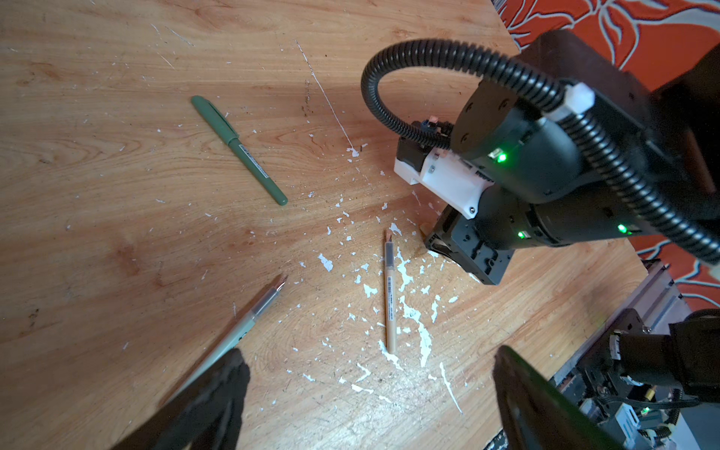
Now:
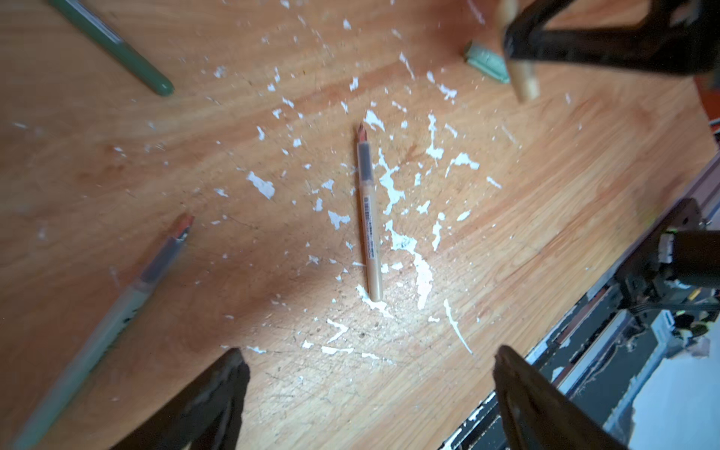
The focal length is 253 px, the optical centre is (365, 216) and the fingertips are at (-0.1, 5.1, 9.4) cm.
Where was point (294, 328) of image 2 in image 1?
[335, 365]
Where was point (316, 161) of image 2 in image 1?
[359, 251]
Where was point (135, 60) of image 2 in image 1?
[271, 185]
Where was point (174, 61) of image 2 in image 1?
[289, 187]
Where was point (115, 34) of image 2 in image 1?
[265, 172]
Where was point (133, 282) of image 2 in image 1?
[247, 314]
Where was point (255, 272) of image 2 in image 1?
[314, 320]
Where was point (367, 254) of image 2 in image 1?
[387, 317]
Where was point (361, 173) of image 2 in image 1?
[386, 261]
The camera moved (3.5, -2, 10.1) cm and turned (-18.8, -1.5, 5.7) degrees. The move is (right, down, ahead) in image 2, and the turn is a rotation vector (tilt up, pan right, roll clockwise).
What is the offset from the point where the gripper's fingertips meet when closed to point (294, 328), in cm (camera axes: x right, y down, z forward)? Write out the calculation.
Match in image 1: (335, 365)
Lens distortion: small
Without the rotation = (335, 365) rotated by (18.8, 1.5, -5.7) degrees = (354, 270)
Disparity in x = 354 - 294 = 60 px
Pixels from centre = 354 - 365 = -11 px
Depth = (focal length · move right - pixels from centre · move ahead) / disparity = (253 · 3.5 - (-11) · 10.1) / 60 = (885.5 - (-111.1)) / 60 = 996.6 / 60 = 16.6 cm
Right of the camera ≈ -4.7 cm
Down from the camera ≈ 6.9 cm
From the fingertips = (right, down, depth) - fingertips = (-4.7, 6.9, 16.6) - (-0.1, 5.1, 9.4) = (-4.6, 1.8, 7.2) cm
Is that point where the fingertips would close? no
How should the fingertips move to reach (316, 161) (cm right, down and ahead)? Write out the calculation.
Match in image 1: (359, 251)
Lens distortion: small
Without the rotation = (359, 251) rotated by (18.8, 1.5, -5.7) degrees = (365, 167)
Disparity in x = 365 - 316 = 49 px
Pixels from centre = 365 - 365 = 0 px
Depth = (focal length · move right - pixels from centre · move ahead) / disparity = (253 · 3.5 - 0 · 10.1) / 49 = (885.5 - 0) / 49 = 885.5 / 49 = 18.1 cm
Right of the camera ≈ -3.6 cm
Down from the camera ≈ -3.7 cm
From the fingertips = (right, down, depth) - fingertips = (-3.6, -3.7, 18.1) - (-0.1, 5.1, 9.4) = (-3.5, -8.8, 8.7) cm
Is that point where the fingertips would close? no
